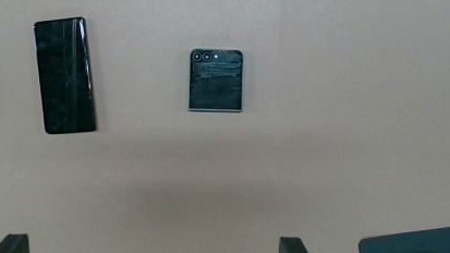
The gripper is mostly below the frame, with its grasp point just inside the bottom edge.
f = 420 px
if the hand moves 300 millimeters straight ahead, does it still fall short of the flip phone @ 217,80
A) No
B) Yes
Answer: B
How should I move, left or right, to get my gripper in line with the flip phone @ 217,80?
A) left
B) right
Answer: B
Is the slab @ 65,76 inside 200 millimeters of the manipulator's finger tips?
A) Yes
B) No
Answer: B
